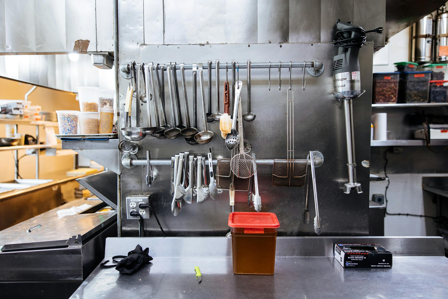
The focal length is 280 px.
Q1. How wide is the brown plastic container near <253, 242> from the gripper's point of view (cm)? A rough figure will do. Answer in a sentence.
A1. The width of the brown plastic container near <253, 242> is 18 centimeters.

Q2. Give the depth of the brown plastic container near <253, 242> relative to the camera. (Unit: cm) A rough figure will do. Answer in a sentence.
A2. Looking through the camera, the brown plastic container near <253, 242> is about 111 centimeters away.

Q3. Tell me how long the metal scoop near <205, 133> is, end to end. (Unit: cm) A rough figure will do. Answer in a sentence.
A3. The estimated length of the metal scoop near <205, 133> is 37 centimeters.

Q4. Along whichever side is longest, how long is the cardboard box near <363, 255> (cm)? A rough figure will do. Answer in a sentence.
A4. Physically, the cardboard box near <363, 255> is about 24 centimeters in length.

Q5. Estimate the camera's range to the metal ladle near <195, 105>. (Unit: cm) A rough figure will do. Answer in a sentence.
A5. The range from the camera to the metal ladle near <195, 105> is 126 centimeters.

